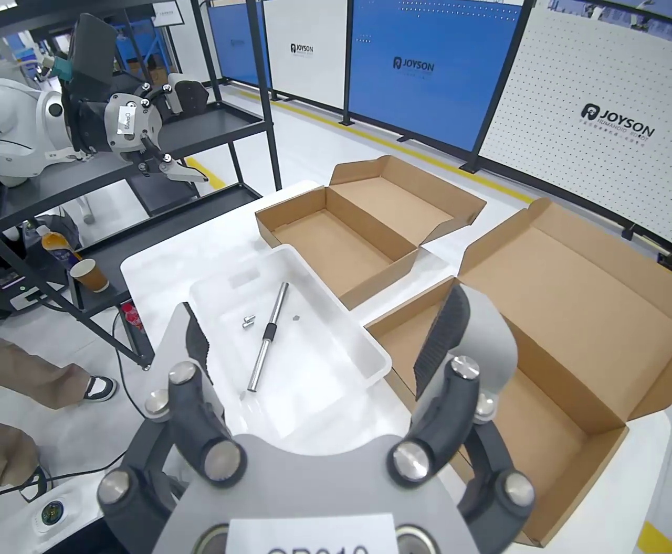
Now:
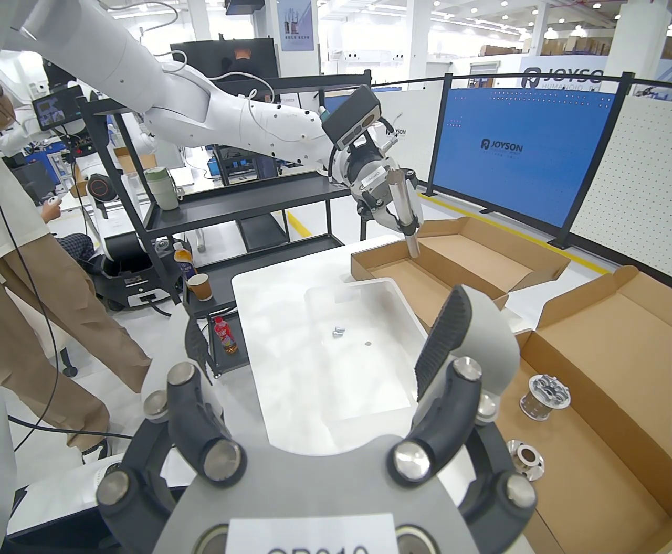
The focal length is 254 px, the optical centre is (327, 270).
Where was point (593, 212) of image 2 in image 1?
[499, 134]
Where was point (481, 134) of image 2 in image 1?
[392, 51]
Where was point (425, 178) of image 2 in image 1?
[340, 104]
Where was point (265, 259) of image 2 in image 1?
[169, 225]
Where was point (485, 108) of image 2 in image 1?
[395, 20]
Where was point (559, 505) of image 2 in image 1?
hidden
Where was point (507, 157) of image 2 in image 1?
[420, 77]
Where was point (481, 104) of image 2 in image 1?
[391, 15]
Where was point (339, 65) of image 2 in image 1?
out of view
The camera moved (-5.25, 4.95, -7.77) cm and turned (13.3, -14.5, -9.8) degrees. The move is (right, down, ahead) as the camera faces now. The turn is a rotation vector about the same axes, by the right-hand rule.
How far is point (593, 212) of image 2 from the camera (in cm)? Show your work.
Same point in image 1: (499, 134)
Lens distortion: too large to triangulate
Depth by eye ≈ 162.0 cm
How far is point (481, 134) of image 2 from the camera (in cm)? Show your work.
Same point in image 1: (392, 51)
Lens distortion: too large to triangulate
Depth by eye ≈ 220.9 cm
